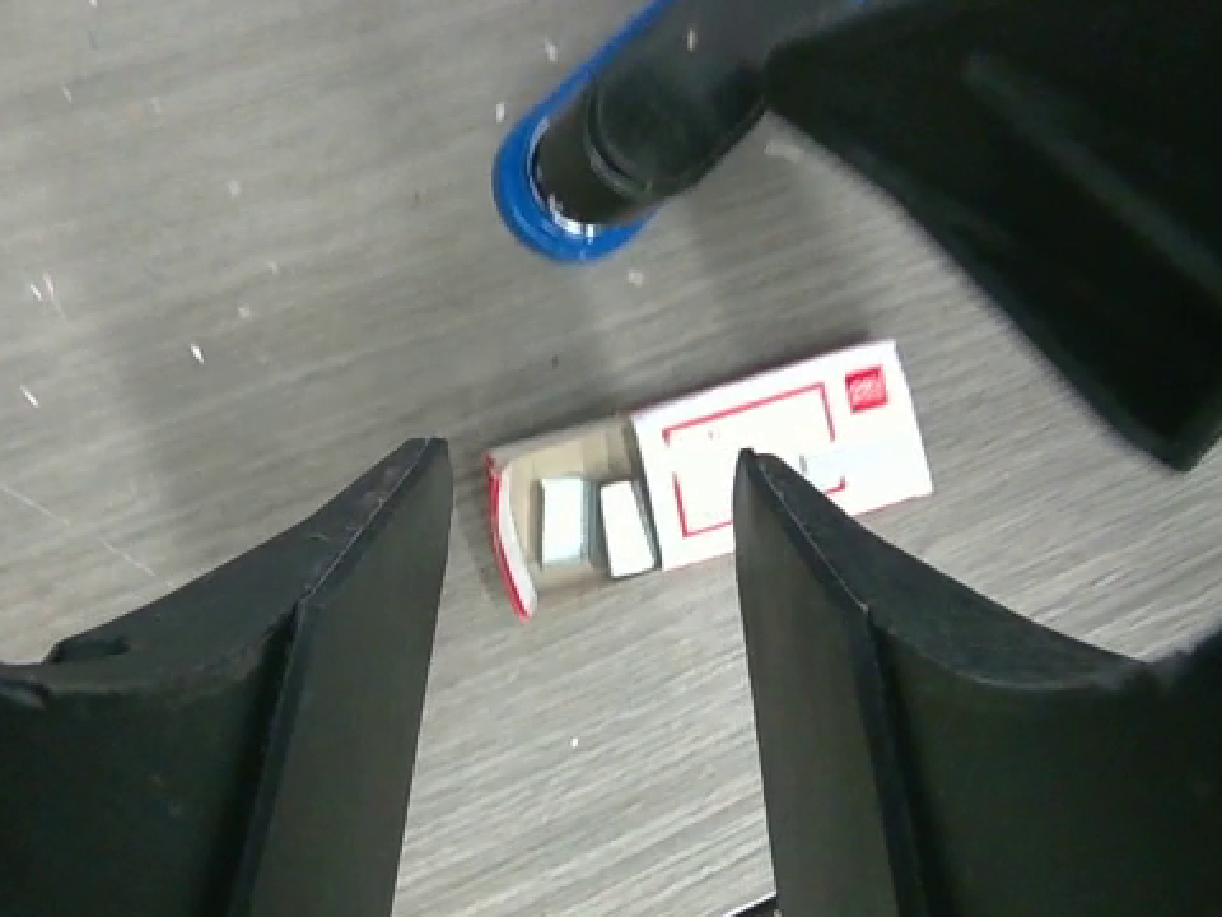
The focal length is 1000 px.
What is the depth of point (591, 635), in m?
0.24
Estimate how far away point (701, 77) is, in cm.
17.7
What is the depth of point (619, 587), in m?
0.24
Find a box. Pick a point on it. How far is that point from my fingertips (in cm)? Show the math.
Where the fingertips would meet: pixel (585, 467), depth ≈ 14.9 cm
Box: pixel (836, 413), depth ≈ 23.5 cm
Ahead = object depth − fingertip depth = 23.5 − 14.9 = 8.6 cm
Right of the fingertips ≈ 5.8 cm
Down from the fingertips ≈ -0.3 cm
Straight-line distance = √(ahead² + right² + down²) = √(8.6² + 5.8² + (-0.3)²) = 10.4 cm
